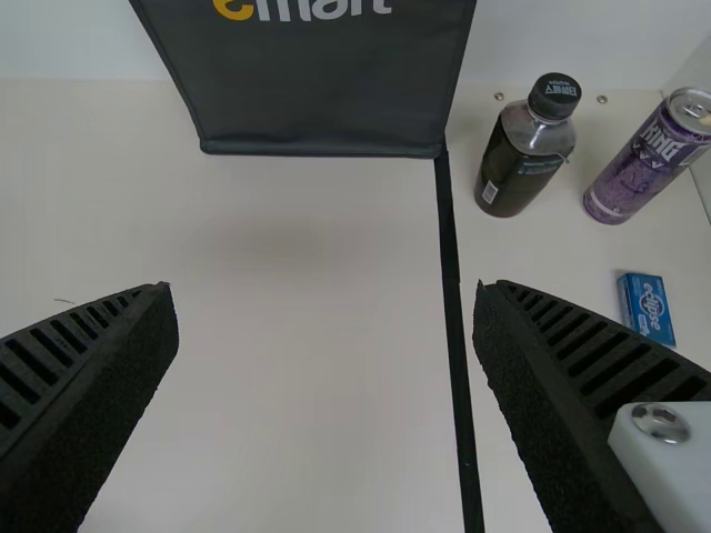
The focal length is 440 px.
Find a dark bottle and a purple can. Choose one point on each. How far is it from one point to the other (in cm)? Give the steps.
Dark bottle: pixel (531, 141), depth ≈ 39.6 cm
Purple can: pixel (672, 138), depth ≈ 38.1 cm
Difference across the image ≈ 12.0 cm
Depth difference = 39.6 − 38.1 = 1.5 cm
Total distance = √(difference across the image² + depth difference²) = √(12.0² + 1.5²) = 12.1 cm
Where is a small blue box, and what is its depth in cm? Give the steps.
Position in the image: (642, 294)
Edges: (624, 315), (667, 306)
Span in the image = √((667 − 624)² + (315 − 306)²) = 44 px
True span ≈ 4.4 cm
Distance from the camera = focal length × true span / span in the image = 440 × 4.4 / 44 = 44.0 cm
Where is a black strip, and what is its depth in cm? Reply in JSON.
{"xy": [446, 204], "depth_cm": 51.5}
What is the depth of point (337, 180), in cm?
52.8
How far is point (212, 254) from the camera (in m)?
0.483
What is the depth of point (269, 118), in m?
0.492
